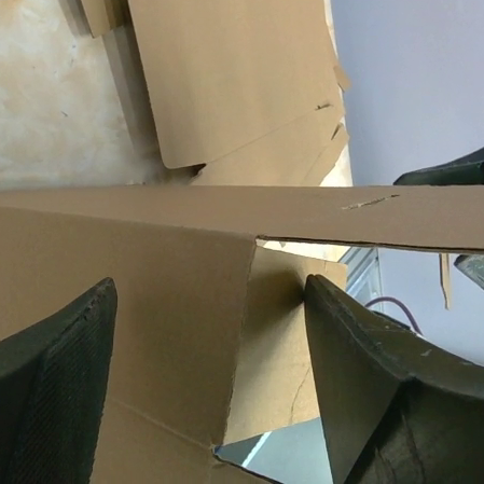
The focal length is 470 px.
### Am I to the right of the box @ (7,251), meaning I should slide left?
Yes.

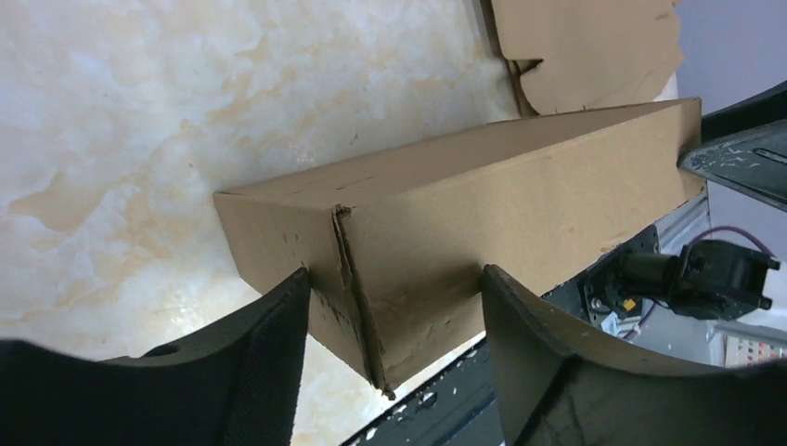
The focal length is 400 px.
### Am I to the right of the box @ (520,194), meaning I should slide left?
No.

